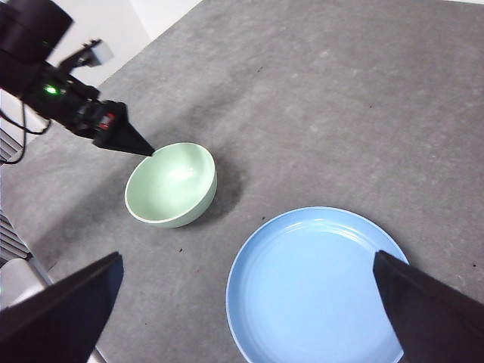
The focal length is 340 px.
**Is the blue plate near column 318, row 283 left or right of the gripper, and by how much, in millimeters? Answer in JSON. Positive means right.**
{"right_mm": 78}

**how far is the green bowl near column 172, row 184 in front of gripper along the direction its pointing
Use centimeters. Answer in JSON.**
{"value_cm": 39.8}

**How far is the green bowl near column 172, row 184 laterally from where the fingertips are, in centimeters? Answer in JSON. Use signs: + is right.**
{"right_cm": -12.1}

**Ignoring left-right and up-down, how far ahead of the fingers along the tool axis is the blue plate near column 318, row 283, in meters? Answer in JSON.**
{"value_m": 0.213}

